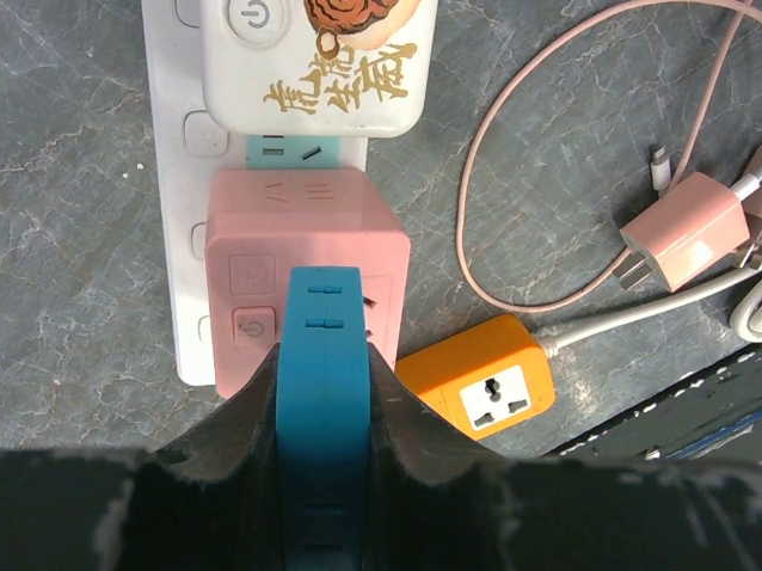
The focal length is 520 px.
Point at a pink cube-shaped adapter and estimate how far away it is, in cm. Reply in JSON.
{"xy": [690, 229], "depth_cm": 23.3}
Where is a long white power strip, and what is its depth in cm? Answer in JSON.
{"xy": [198, 149], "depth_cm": 18.4}
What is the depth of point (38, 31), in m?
0.186
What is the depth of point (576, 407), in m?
0.326
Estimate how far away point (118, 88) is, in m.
0.199
